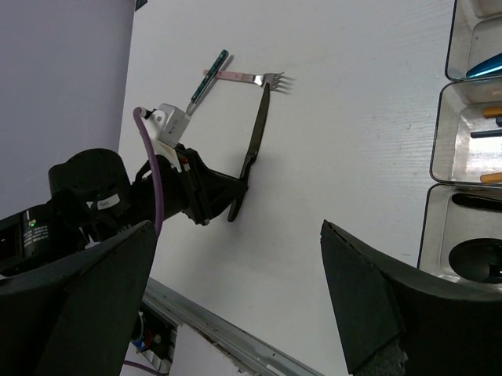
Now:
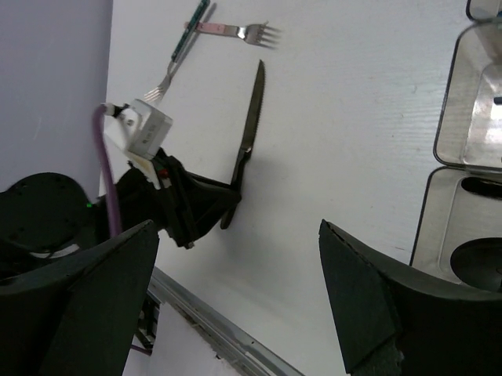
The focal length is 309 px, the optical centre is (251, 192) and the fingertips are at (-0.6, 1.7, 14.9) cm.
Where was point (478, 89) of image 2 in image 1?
[457, 126]
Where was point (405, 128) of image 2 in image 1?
[404, 157]
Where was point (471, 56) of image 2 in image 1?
[451, 103]
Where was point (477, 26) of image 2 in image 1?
[454, 83]
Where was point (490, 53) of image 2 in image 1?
[464, 101]
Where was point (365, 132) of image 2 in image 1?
[371, 161]
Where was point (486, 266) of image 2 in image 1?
[478, 261]
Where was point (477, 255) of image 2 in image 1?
[469, 253]
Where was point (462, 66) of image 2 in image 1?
[445, 109]
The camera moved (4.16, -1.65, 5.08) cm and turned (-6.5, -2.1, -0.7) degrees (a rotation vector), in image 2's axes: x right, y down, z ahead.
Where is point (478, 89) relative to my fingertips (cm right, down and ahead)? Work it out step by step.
Same point in image 1: (457, 126)
Lens distortion: small
Corrected for the turn = (457, 126) rotated by (6.5, 2.1, 0.7) degrees = (482, 89)
Disparity in x = 482 - 478 = 4 px, too small to triangulate
Depth by eye ≈ 21.2 cm
Right of the camera ≈ 15.8 cm
Down from the camera ≈ -7.2 cm
Offset = (right, down, depth) - fingertips = (15.8, -7.2, 21.2) - (-0.6, 1.7, 14.9) = (16.4, -8.9, 6.3) cm
Between the fingers? no
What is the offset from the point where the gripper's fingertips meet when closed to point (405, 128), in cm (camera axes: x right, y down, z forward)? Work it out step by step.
Same point in image 1: (404, 157)
Lens distortion: small
Corrected for the turn = (404, 157) rotated by (6.5, 2.1, 0.7) degrees = (422, 122)
Disparity in x = 422 - 405 = 17 px
Pixels from centre = 422 - 251 = 171 px
Depth = (focal length × move right - pixels from centre × move ahead) / disparity = (309 × 4.16 - 171 × 5.08) / 17 = (1285.44 - 868.68) / 17 = 416.76 / 17 = 24.5 cm
Right of the camera ≈ 12.4 cm
Down from the camera ≈ -5.1 cm
Offset = (right, down, depth) - fingertips = (12.4, -5.1, 24.5) - (-0.6, 1.7, 14.9) = (13.0, -6.8, 9.6) cm
Between the fingers? no
